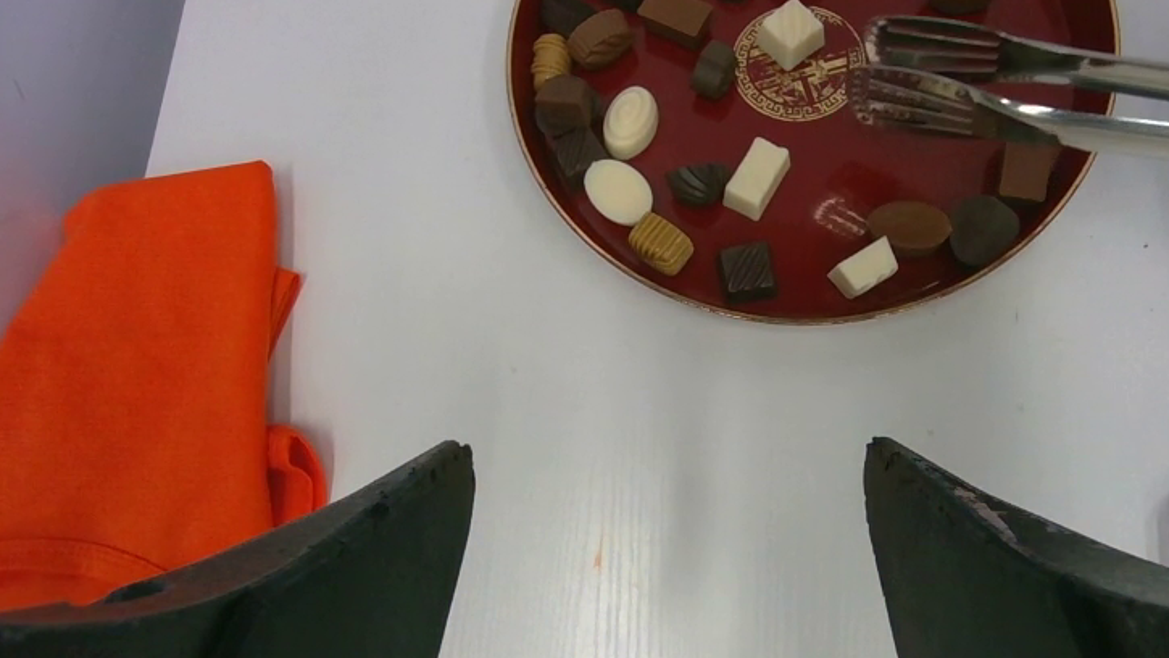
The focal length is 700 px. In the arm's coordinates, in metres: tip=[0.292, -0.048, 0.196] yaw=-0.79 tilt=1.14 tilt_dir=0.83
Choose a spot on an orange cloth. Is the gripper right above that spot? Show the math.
Orange cloth: at (139, 470)
Where the gripper would land: (711, 504)
Offset right in the image ≈ -0.277 m
Offset up in the image ≈ 0.018 m
Image right, in the arm's axes = (cos(yaw), sin(yaw)) = (cos(-0.79), sin(-0.79)) = (0.704, -0.710)
Image up, in the arm's axes = (-sin(yaw), cos(yaw)) = (0.710, 0.704)
Move = offset right × image right + offset up × image up = -0.277 × (0.704, -0.710) + 0.018 × (0.710, 0.704) = (-0.182, 0.209) m
New position = tip + move = (0.292, -0.048) + (-0.182, 0.209) = (0.110, 0.161) m
Distance to move = √((-0.182)² + 0.209²) = 0.277 m
Lined up (within 0.02 m)? 0.277 ≥ 0.02, so no
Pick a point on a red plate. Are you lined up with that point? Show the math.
Red plate: at (861, 166)
Where the gripper would land: (711, 504)
Offset right in the image ≈ 0.081 m
Offset up in the image ≈ 0.165 m
Image right, in the arm's axes = (cos(yaw), sin(yaw)) = (cos(-0.79), sin(-0.79)) = (0.704, -0.710)
Image up, in the arm's axes = (-sin(yaw), cos(yaw)) = (0.710, 0.704)
Move = offset right × image right + offset up × image up = 0.081 × (0.704, -0.710) + 0.165 × (0.710, 0.704) = (0.174, 0.059) m
New position = tip + move = (0.292, -0.048) + (0.174, 0.059) = (0.466, 0.011) m
Distance to move = √(0.174² + 0.059²) = 0.184 m
Lined up (within 0.02 m)? 0.184 ≥ 0.02, so no
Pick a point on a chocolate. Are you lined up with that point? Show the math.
Chocolate: at (984, 220)
Where the gripper would land: (711, 504)
Offset right in the image ≈ 0.131 m
Offset up in the image ≈ 0.125 m
Image right, in the arm's axes = (cos(yaw), sin(yaw)) = (cos(-0.79), sin(-0.79)) = (0.704, -0.710)
Image up, in the arm's axes = (-sin(yaw), cos(yaw)) = (0.710, 0.704)
Move = offset right × image right + offset up × image up = 0.131 × (0.704, -0.710) + 0.125 × (0.710, 0.704) = (0.181, -0.005) m
New position = tip + move = (0.292, -0.048) + (0.181, -0.005) = (0.473, -0.053) m
Distance to move = √(0.181² + (-0.005)²) = 0.181 m
Lined up (within 0.02 m)? 0.181 ≥ 0.02, so no
